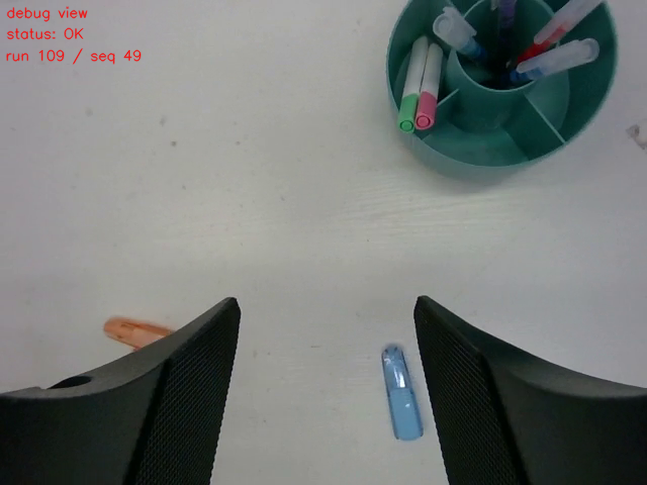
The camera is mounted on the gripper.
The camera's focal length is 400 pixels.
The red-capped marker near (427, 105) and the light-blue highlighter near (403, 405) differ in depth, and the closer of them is the red-capped marker.
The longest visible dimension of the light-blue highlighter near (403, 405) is 8.9 cm.
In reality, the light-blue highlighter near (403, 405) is 2.4 cm wide.
